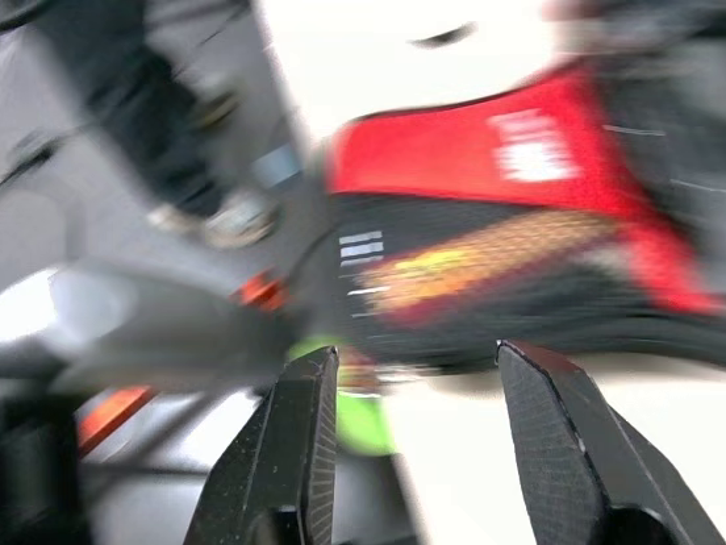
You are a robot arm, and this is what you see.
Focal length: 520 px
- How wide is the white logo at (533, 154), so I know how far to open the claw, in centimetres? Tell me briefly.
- The width of the white logo at (533, 154) is 2.9 cm.
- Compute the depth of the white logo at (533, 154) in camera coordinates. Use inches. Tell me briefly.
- The depth of the white logo at (533, 154) is 8.4 in.
